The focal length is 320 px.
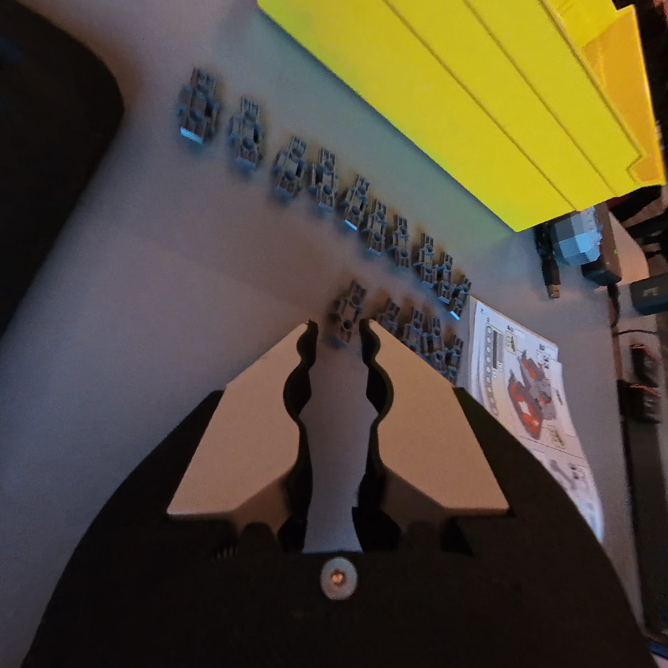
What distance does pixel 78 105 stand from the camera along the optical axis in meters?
0.121

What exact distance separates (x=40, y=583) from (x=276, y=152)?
205 millimetres

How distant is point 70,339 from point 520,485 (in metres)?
0.146

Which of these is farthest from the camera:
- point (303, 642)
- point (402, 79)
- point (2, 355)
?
point (402, 79)

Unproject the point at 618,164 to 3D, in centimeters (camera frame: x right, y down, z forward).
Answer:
(19.6, -11.5, 22.3)

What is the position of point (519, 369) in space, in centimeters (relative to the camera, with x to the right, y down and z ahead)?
(15.4, 3.1, 25.9)

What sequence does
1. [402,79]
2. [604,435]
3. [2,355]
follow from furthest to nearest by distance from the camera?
1. [604,435]
2. [402,79]
3. [2,355]

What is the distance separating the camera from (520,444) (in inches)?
2.92

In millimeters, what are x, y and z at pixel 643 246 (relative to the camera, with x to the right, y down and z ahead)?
(2495, -689, 2555)

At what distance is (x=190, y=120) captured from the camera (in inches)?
6.06

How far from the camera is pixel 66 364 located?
115mm

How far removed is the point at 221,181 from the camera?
0.536ft

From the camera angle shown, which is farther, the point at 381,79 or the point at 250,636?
the point at 381,79

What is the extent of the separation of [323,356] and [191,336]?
0.064m

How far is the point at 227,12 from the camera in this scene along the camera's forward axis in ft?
0.621

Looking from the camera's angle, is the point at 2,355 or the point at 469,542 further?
the point at 2,355

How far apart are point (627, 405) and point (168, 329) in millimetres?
489

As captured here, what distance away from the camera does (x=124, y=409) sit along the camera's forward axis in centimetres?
12.0

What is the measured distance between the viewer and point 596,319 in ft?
1.228

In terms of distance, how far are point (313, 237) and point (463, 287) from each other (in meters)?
0.120

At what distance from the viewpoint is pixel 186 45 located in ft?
0.562

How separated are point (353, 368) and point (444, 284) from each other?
98mm
